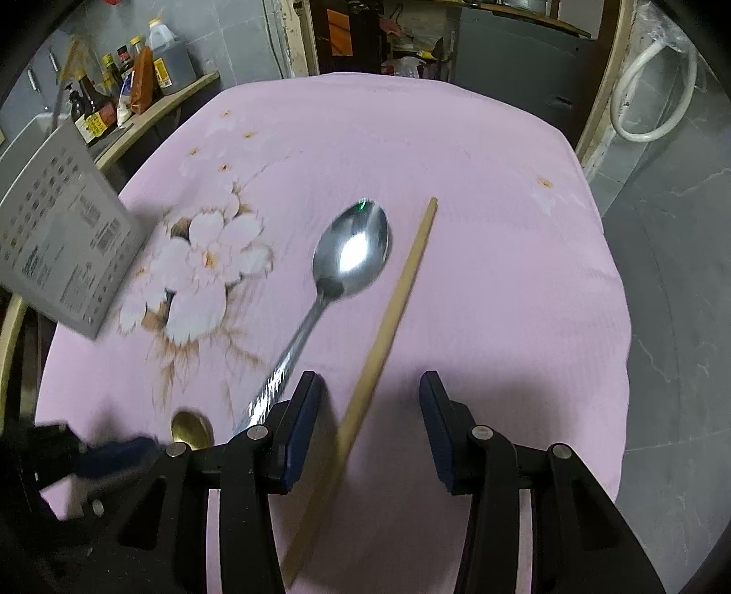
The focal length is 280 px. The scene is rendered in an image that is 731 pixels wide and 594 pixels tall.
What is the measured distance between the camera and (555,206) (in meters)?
0.169

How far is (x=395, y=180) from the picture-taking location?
17.9 cm

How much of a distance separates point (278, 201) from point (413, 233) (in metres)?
0.095

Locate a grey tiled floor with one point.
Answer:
(676, 320)

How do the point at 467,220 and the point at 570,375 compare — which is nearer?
the point at 570,375

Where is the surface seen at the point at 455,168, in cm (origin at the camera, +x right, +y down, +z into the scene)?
(6.6, -10.5, 18.5)

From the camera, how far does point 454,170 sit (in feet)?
0.602

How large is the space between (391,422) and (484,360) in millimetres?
53

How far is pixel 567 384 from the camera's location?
112 millimetres

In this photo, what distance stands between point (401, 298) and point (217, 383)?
10.6 cm

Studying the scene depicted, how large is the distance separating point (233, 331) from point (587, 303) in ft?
0.679

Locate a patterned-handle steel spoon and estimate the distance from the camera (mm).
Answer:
[352,247], 138 mm

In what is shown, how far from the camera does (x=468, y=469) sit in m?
0.065

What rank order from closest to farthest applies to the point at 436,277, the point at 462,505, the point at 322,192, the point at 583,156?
the point at 462,505
the point at 436,277
the point at 322,192
the point at 583,156

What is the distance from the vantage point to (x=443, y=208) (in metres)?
0.167

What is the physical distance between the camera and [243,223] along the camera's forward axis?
0.172 meters

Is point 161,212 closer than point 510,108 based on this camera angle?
Yes

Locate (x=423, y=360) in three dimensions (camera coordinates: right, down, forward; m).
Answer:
(0.026, 0.024, 0.127)

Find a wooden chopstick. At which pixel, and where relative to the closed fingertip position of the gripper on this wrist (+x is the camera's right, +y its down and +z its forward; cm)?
(398, 297), offset (1.4, -4.2, 1.2)

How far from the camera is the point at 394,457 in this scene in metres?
0.110
